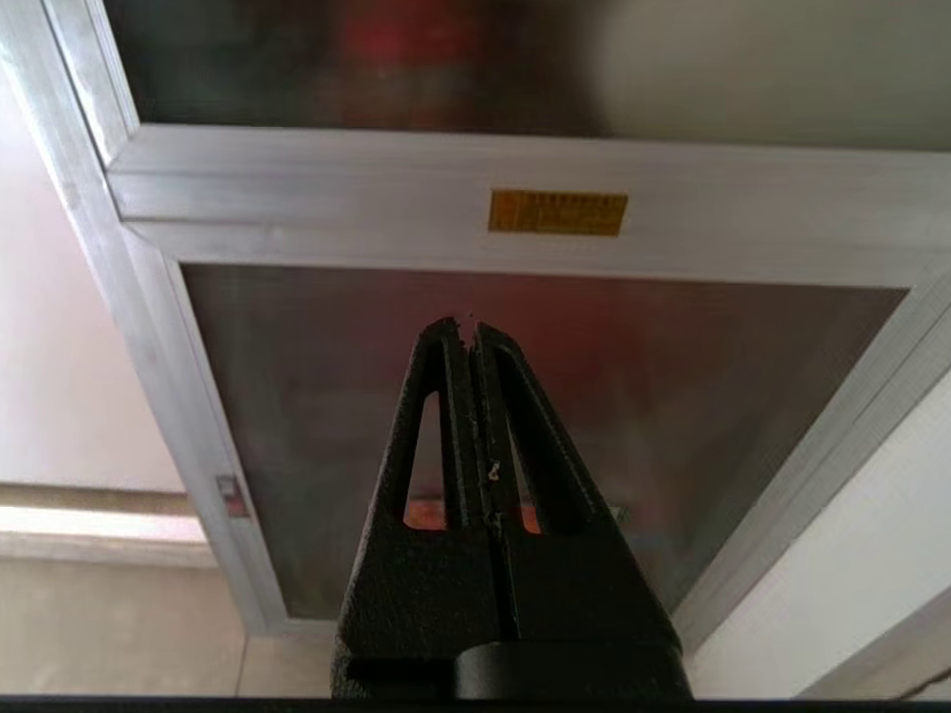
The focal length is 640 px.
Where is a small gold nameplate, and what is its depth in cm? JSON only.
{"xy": [558, 212], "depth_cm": 44.6}
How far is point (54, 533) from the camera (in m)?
1.208
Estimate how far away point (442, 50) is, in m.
0.375
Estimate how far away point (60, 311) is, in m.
0.842
